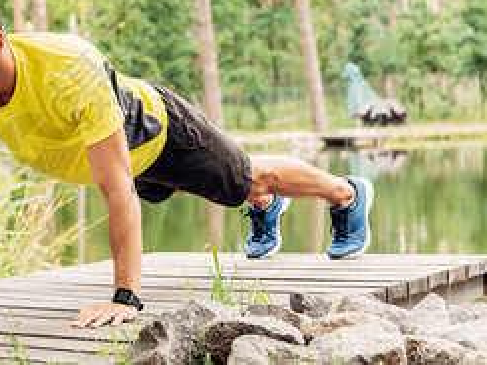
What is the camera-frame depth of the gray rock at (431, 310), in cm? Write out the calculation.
Edges: (411, 312), (449, 312)
True size across the view ≈ 12.4 cm
Size in the image = 449 − 411 = 38 px
Focal length ≈ 1090 px
Depth = focal length × true size / size in the image = 1090 × 12.4 / 38 = 355.7 cm
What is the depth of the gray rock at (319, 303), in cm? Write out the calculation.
Edges: (289, 300), (340, 302)
True size across the view ≈ 14.9 cm
Size in the image = √((340 − 289)² + (302 − 300)²) = 51 px
Depth = focal length × true size / size in the image = 1090 × 14.9 / 51 = 318.5 cm
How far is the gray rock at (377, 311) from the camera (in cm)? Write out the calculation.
Edges: (338, 300), (415, 324)
True size across the view ≈ 23.9 cm
Size in the image = √((415 − 338)² + (324 − 300)²) = 81 px
Depth = focal length × true size / size in the image = 1090 × 23.9 / 81 = 321.6 cm
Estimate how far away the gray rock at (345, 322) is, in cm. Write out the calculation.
Edges: (300, 330), (393, 324)
True size across the view ≈ 25.2 cm
Size in the image = √((393 − 300)² + (330 − 324)²) = 93 px
Depth = focal length × true size / size in the image = 1090 × 25.2 / 93 = 295.4 cm
